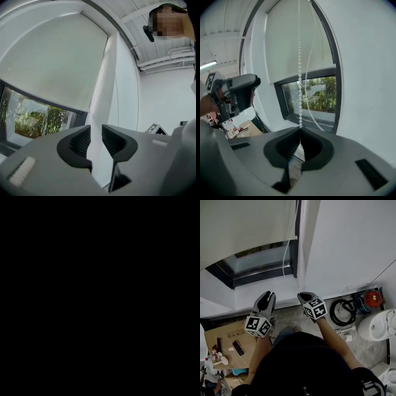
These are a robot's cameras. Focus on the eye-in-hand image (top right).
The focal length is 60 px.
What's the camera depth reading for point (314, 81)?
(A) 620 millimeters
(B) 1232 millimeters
A
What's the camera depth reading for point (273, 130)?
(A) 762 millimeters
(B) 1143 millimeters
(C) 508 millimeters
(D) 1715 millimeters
A
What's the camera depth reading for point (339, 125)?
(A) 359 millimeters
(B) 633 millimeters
A
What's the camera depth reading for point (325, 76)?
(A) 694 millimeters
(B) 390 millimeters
B
